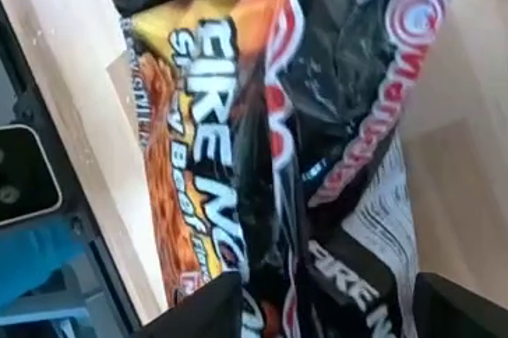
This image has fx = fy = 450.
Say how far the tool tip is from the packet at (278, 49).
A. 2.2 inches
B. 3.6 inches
A
